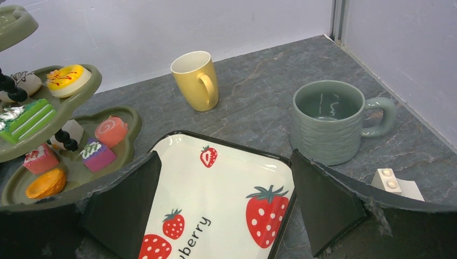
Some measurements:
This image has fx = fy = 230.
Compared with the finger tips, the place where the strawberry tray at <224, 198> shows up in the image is lower.
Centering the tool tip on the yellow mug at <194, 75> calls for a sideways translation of 6 centimetres to the left.
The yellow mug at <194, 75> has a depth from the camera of 41 centimetres.
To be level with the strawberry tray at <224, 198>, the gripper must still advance 5 centimetres.
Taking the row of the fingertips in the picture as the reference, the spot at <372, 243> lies below it.
